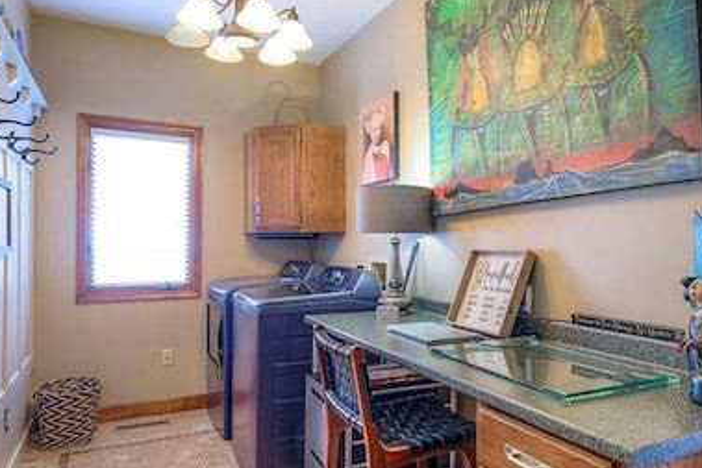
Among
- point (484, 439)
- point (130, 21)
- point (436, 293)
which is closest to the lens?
point (484, 439)

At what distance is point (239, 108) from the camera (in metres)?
4.00

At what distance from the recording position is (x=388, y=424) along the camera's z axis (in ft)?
5.81

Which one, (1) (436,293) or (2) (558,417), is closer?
(2) (558,417)

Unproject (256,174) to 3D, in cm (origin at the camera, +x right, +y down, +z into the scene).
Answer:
(-67, -43, 372)

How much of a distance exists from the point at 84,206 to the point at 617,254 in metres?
3.35

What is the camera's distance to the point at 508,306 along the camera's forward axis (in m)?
1.92

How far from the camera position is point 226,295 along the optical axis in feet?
10.3

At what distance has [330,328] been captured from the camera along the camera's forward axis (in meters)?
2.18

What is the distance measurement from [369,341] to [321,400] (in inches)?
23.9

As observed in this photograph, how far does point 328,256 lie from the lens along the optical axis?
393 centimetres

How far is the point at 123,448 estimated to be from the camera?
315 centimetres

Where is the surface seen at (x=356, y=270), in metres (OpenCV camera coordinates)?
(0.05, 0.24, 3.23)

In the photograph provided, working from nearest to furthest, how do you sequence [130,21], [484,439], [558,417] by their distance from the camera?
[558,417] → [484,439] → [130,21]

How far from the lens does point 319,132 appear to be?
3636 mm

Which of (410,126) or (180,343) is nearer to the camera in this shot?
(410,126)

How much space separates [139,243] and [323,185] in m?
1.39

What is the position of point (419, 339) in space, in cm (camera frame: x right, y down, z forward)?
(26, 40, 187)

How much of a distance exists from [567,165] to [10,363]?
9.13 ft

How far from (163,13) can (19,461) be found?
9.27 ft

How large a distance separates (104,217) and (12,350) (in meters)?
1.21

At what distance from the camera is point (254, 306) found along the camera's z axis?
2611 millimetres
